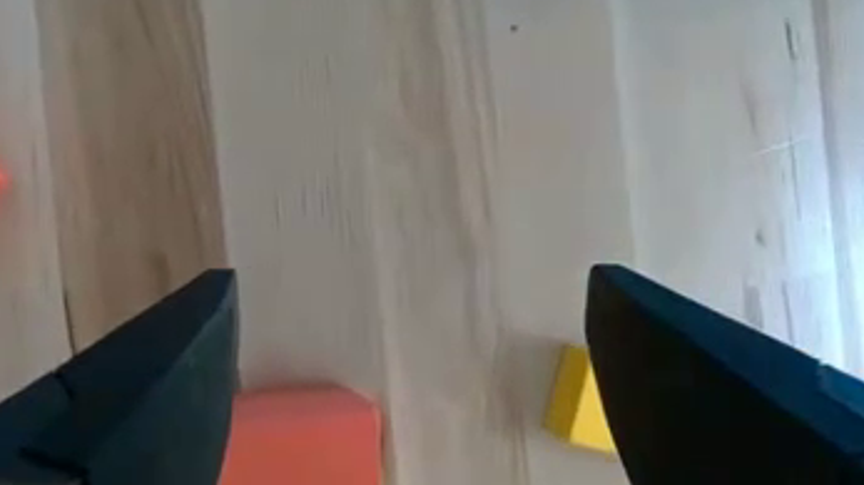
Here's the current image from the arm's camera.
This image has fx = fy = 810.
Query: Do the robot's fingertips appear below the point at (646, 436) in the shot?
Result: no
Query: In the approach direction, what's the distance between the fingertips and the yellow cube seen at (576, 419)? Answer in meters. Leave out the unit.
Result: 0.106
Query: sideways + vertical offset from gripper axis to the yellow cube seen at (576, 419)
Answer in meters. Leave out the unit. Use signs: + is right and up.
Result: [0.059, -0.104]
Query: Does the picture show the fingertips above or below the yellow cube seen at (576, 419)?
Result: above
